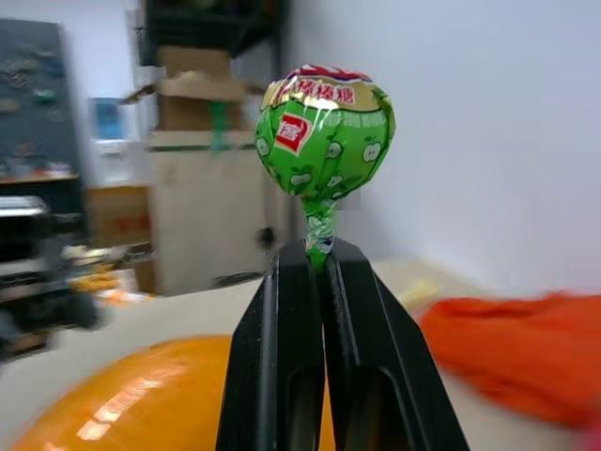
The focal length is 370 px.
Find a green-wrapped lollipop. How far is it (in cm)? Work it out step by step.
Position in the image: (323, 141)
Edge pixels: (257, 123), (364, 184)
Apparent span = sqrt((364 - 257)**2 + (184 - 123)**2) = 123 px
True span ~ 3.0 cm
Distance = focal length * true span / apparent span = 370 * 3.0 / 123 = 9.0 cm
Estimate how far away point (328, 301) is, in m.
0.075
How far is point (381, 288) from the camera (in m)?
0.074
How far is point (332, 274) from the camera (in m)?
0.077
